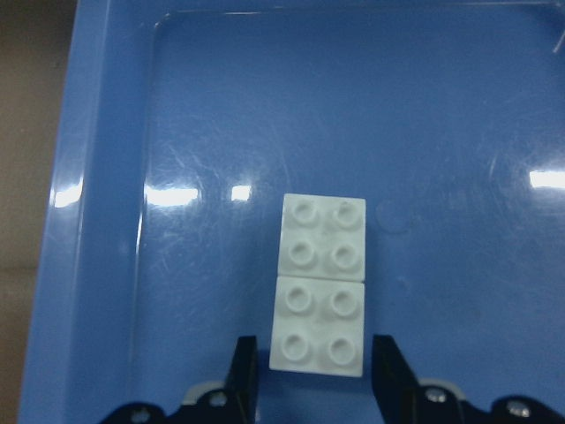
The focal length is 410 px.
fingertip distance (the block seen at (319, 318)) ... 1 inch
